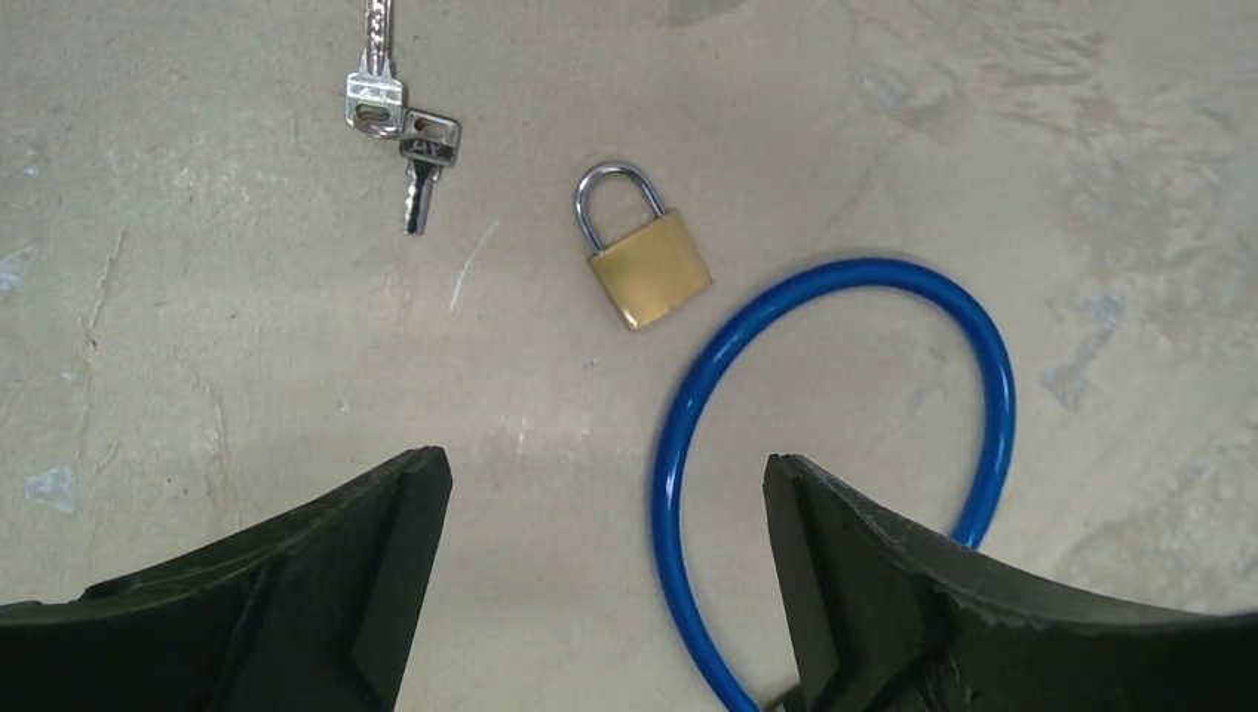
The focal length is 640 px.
If the silver shackle were in the middle of the frame, which direction, left or right, would the camera turn to put the key at (373, 89) there instead?
[A] left [B] right
[A] left
Is it true or false that the brass padlock lies on the side of the key at (373, 89) opposite the right?
[A] true [B] false
[B] false
In a coordinate system for this image where y increases upward, would the brass padlock get a lower y value than the key at (373, 89)?
[A] no [B] yes
[B] yes
